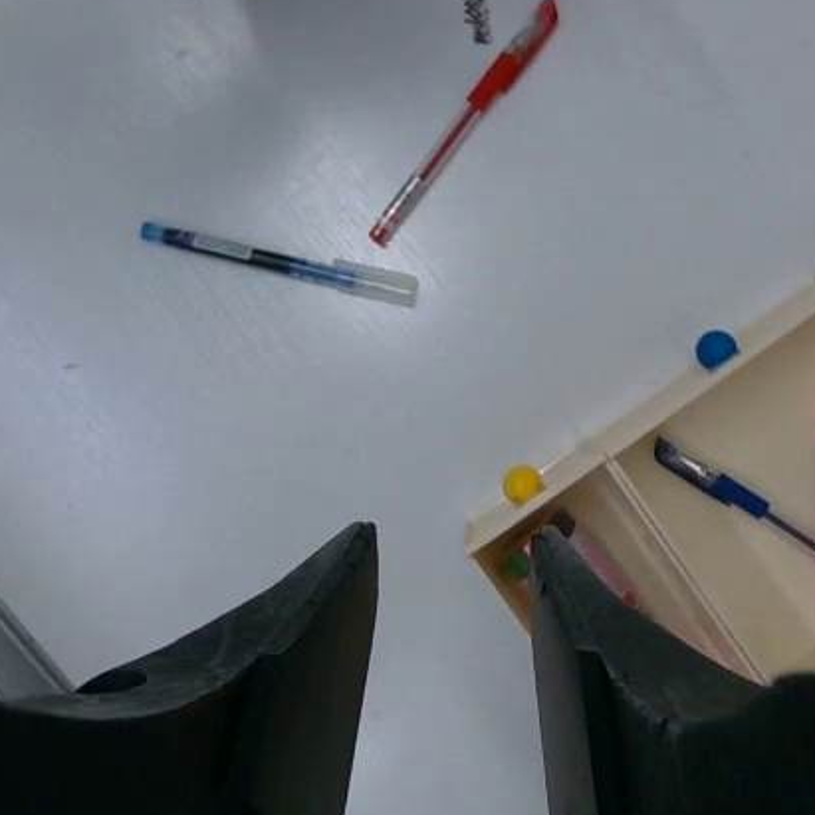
The blue pen near (351, 278) is at a depth of 15.6 in.
The red pen near (500, 76) is positioned to the gripper's right.
The forward distance from the fingertips along the tool axis to the red pen near (500, 76) is 12.1 in.
The sideways correction needed to align the end effector with the blue pen near (351, 278) is 2.4 in to the left.
